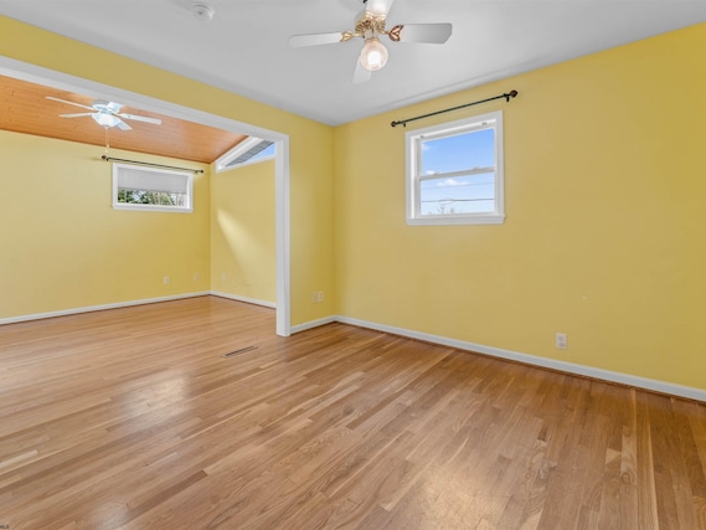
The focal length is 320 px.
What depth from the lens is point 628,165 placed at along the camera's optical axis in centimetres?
246

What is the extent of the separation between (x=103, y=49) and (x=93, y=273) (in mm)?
3857

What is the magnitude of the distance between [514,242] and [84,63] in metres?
3.80

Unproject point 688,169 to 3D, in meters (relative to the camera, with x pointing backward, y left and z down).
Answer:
(-2.26, -2.36, -0.67)

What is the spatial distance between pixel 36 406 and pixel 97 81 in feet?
7.93

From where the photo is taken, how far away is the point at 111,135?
192 inches

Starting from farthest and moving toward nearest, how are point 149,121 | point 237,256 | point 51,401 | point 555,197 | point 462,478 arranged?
point 237,256
point 149,121
point 555,197
point 51,401
point 462,478

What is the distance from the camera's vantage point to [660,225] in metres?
2.36

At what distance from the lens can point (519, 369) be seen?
285 centimetres

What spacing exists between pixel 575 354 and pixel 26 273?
676 cm

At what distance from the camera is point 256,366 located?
2.93 metres

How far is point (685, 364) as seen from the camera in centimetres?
231

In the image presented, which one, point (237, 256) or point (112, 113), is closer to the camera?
point (112, 113)

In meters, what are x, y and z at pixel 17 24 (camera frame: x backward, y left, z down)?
(-2.14, 2.26, -1.62)

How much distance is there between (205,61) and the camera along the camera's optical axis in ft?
8.79

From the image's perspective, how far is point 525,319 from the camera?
2.96m

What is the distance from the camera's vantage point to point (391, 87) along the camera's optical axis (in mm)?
3174

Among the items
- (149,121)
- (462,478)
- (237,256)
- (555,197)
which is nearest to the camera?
(462,478)

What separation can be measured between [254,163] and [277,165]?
194 cm

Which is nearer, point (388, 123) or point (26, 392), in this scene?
point (26, 392)

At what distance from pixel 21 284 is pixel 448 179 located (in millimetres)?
5874

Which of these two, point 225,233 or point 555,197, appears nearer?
point 555,197

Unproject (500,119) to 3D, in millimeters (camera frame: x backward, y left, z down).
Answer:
(-3012, -1393, -1369)
